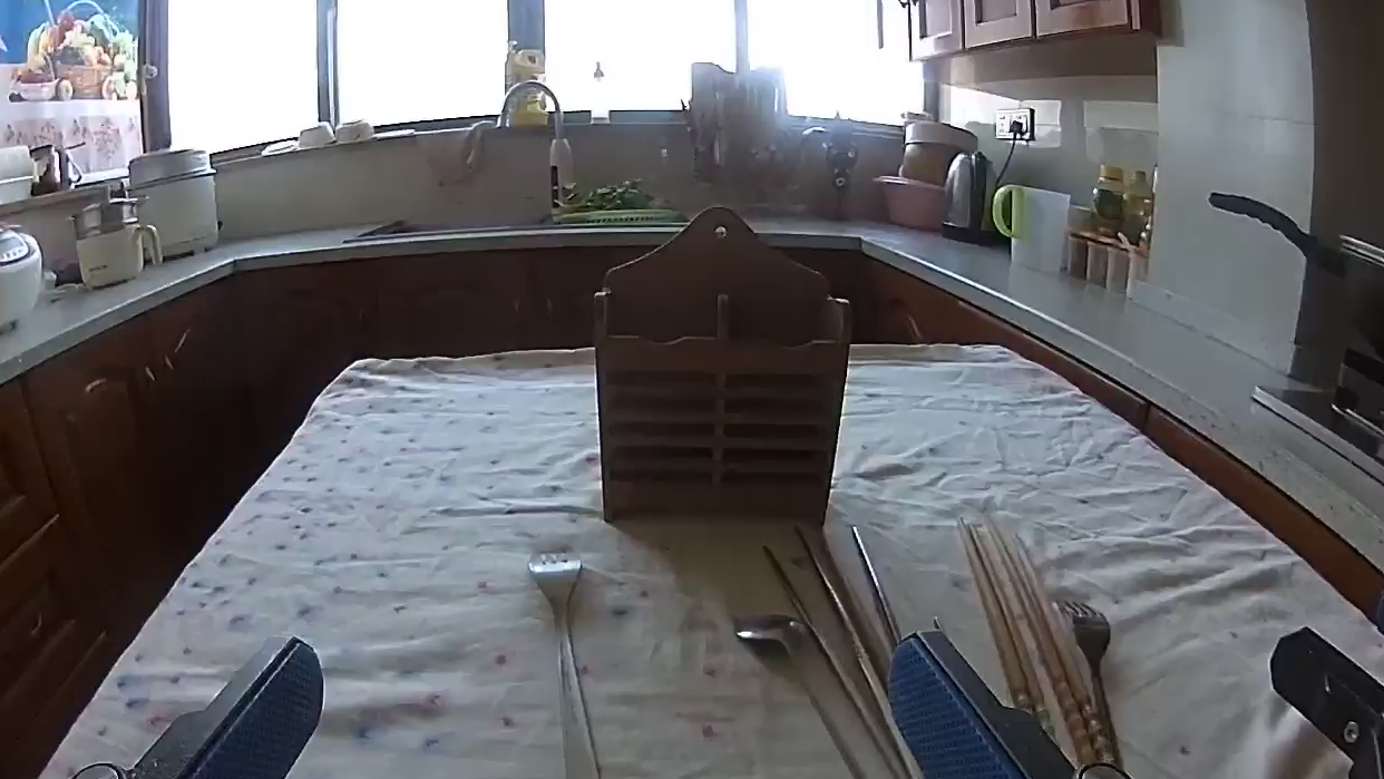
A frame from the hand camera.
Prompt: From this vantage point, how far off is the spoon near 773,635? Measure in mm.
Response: 311 mm.

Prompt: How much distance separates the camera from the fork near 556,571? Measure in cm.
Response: 35 cm.

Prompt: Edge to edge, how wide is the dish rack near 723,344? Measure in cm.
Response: 14 cm.

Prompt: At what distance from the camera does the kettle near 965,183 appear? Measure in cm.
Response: 137 cm.

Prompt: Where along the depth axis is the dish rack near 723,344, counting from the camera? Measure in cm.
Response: 37 cm.

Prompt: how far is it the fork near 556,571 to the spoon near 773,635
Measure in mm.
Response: 115 mm.

